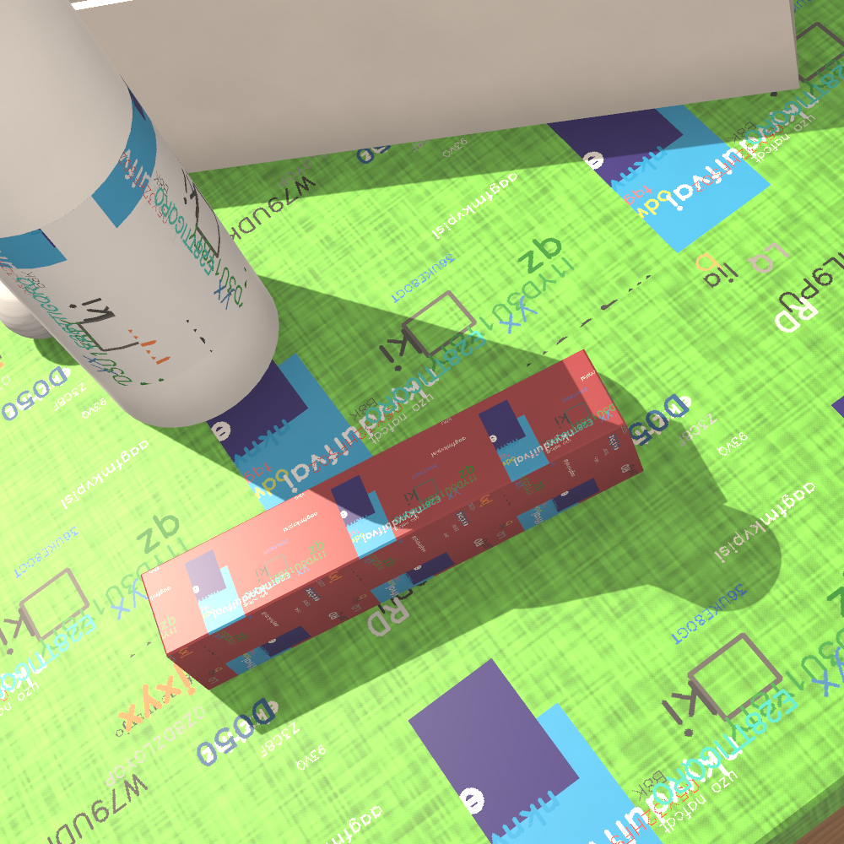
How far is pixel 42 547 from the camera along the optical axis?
0.702 m

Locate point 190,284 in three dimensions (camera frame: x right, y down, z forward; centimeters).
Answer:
(-9.6, -5.7, 64.4)

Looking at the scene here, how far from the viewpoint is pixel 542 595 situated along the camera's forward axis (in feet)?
2.041

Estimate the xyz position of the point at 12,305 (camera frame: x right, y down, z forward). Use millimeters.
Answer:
(-191, -54, 725)

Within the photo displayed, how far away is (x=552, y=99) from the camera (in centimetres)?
71.7

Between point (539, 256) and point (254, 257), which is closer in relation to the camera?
point (539, 256)

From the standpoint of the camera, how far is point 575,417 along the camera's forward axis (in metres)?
0.606

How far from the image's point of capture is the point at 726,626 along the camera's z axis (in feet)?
1.950

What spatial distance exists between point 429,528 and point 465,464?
29 millimetres

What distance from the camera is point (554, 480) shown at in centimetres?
61.3

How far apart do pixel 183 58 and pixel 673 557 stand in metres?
0.315

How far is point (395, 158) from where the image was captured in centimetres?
74.9

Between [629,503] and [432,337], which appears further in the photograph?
[432,337]

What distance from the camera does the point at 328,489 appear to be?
24.51 inches

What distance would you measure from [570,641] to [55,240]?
25.0cm

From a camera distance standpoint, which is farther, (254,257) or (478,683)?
(254,257)

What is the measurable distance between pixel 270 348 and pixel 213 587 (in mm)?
137
